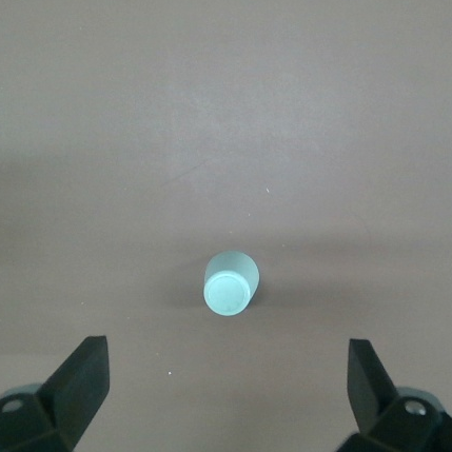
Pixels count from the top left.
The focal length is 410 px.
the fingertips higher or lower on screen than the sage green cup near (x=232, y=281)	Lower.
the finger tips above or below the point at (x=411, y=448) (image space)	Above.
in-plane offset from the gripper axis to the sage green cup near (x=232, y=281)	Left by 19 millimetres / down by 73 millimetres.
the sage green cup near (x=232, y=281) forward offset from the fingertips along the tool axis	314 millimetres.
